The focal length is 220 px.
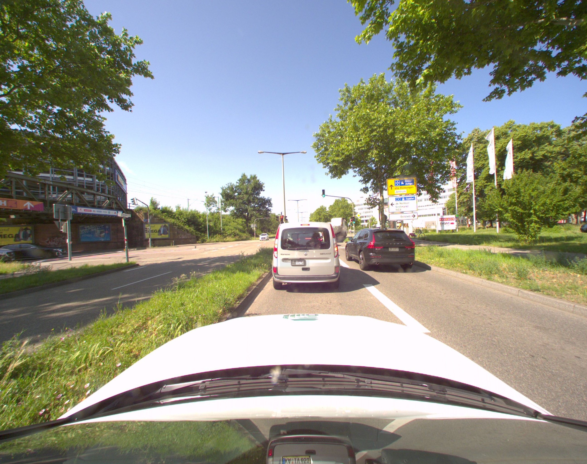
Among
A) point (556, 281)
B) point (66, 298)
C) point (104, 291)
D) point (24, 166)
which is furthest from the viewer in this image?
point (24, 166)

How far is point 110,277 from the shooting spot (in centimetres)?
982

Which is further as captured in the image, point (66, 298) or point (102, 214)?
point (102, 214)

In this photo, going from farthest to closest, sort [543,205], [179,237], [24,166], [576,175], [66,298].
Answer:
1. [179,237]
2. [576,175]
3. [543,205]
4. [24,166]
5. [66,298]

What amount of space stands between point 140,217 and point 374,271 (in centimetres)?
4271

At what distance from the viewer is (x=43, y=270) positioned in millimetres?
8548

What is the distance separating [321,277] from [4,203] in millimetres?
34450

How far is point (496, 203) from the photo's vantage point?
50.1ft

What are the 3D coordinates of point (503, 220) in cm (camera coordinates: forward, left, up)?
(1543, -1449, 73)

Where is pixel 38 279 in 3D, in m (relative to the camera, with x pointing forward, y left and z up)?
(8.14, 9.60, -1.77)

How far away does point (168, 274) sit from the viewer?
9220mm

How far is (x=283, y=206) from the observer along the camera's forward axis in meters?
24.1

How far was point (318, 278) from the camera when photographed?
5.36 meters

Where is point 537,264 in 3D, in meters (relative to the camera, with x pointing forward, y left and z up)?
(7.32, -7.99, -1.11)

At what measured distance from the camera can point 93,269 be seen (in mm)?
10736

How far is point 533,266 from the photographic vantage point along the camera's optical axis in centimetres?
700

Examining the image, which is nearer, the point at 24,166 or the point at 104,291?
the point at 104,291

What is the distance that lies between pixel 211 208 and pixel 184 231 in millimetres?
15787

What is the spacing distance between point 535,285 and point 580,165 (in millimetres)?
21428

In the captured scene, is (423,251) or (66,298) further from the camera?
(423,251)

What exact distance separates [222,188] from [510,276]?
73.7 metres

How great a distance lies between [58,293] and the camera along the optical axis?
277 inches

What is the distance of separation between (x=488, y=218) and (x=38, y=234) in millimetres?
53749
